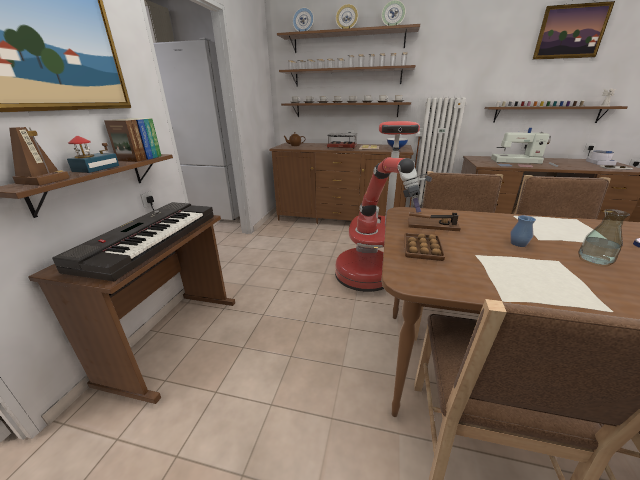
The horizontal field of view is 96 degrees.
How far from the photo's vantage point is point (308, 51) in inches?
121.73

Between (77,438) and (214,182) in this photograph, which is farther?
(214,182)

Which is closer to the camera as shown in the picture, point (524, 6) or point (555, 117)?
point (524, 6)

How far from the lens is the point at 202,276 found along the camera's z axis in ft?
6.62

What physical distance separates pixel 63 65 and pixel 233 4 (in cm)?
179.4

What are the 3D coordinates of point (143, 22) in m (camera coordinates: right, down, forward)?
(-0.994, -1.224, 1.614)

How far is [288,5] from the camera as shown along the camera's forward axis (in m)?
2.96

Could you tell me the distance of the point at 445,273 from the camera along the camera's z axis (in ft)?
3.43

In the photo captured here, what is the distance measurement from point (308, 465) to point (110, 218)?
1.53 meters

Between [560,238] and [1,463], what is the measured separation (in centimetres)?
256.6

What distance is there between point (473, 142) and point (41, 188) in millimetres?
3488

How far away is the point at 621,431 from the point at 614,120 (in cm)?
332.3

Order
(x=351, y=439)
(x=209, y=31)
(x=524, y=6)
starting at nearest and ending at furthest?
(x=351, y=439)
(x=524, y=6)
(x=209, y=31)

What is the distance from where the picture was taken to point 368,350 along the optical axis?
5.541 ft

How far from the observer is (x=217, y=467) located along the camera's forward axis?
1.16 m

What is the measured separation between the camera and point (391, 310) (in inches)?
79.01

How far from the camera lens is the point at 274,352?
168.3cm

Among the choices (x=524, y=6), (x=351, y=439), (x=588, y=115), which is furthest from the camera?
(x=588, y=115)

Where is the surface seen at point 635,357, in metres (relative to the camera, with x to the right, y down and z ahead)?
(0.657, 0.245, 0.597)

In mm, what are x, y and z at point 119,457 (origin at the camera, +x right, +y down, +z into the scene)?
(-835, 905, 1194)

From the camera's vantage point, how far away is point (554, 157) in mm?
2993

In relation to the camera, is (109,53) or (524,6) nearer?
(109,53)

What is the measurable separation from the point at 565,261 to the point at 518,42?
263.1cm
